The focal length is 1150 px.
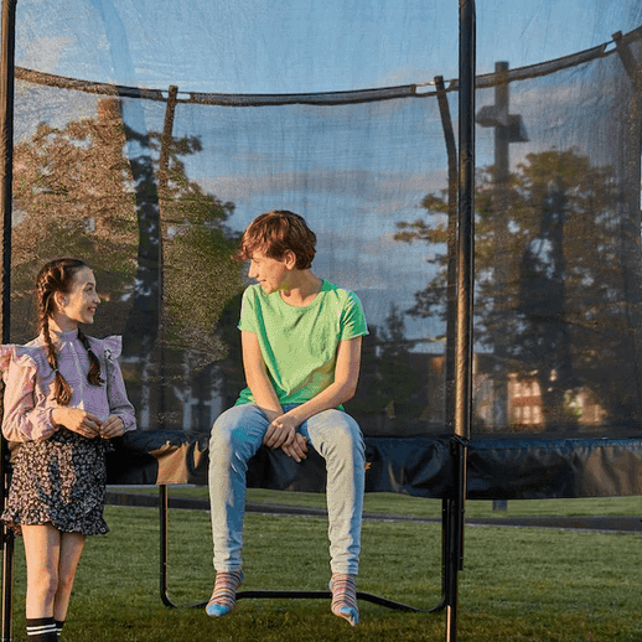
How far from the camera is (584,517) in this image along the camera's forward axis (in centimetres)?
1422

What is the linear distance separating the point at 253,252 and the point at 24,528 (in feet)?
3.79

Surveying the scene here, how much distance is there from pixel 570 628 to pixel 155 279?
254cm

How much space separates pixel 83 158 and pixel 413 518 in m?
9.51

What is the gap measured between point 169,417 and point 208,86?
1.54 m

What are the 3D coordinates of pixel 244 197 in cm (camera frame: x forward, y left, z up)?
(529, 35, 56)

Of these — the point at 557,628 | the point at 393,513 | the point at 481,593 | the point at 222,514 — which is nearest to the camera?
the point at 222,514

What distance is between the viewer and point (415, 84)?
5.16m

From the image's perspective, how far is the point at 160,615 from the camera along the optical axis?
217 inches

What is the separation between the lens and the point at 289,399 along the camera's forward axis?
387 centimetres

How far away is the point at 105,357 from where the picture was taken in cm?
366

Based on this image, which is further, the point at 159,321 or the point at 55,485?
the point at 159,321

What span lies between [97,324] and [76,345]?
4.71 ft

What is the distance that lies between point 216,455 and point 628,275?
208 cm

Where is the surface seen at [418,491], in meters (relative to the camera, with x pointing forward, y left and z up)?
(3.54, -0.30, -0.52)

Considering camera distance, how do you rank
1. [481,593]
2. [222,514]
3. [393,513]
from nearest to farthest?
1. [222,514]
2. [481,593]
3. [393,513]

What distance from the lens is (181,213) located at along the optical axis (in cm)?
533

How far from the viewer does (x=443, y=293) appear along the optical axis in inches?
184

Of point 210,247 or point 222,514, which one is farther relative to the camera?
point 210,247

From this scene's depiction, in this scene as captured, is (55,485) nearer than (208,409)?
Yes

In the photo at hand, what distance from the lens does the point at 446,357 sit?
4492 mm

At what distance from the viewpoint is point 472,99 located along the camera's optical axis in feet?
11.9

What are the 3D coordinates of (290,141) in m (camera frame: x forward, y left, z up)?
(5.28, 0.14, 0.81)
